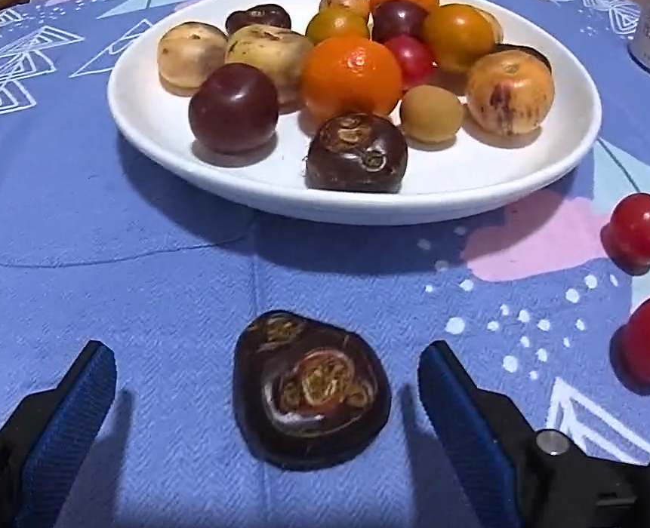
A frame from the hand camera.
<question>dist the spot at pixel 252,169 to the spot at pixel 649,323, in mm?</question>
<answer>167 mm</answer>
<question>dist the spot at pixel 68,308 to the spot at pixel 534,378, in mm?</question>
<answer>168 mm</answer>
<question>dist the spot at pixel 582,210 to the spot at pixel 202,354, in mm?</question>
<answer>177 mm</answer>
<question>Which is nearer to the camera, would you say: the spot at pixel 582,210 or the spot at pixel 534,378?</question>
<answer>the spot at pixel 534,378</answer>
